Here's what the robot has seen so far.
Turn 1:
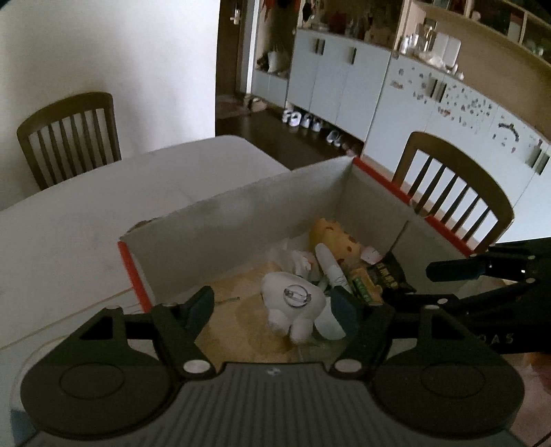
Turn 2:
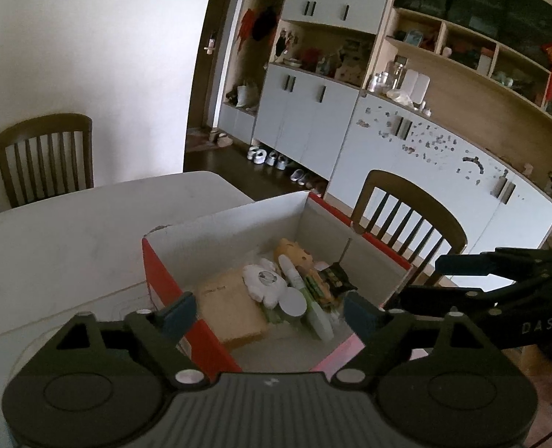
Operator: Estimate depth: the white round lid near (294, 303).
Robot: 32.0 cm
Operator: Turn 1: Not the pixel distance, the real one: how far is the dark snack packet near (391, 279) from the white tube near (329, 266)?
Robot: 6.7 cm
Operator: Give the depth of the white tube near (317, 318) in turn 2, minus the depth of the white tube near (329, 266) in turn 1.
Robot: 6.0 cm
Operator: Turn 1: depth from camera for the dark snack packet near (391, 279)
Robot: 24.1 cm
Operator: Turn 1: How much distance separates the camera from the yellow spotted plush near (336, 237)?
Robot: 28.1 cm
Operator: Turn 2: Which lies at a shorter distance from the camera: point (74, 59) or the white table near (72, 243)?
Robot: the white table near (72, 243)
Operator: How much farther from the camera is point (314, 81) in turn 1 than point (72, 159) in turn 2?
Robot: 112.6 cm
